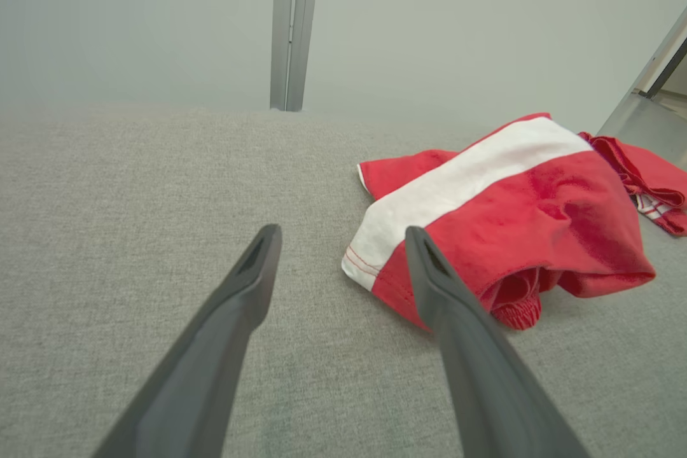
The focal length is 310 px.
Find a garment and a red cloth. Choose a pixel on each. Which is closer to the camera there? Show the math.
Garment: at (520, 205), depth ≈ 16.5 cm
Red cloth: at (679, 202), depth ≈ 32.4 cm
Compare the depths: 16.5 < 32.4
Closer: garment
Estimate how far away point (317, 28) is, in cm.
60.3
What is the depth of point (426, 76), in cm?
71.0
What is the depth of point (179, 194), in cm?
23.1
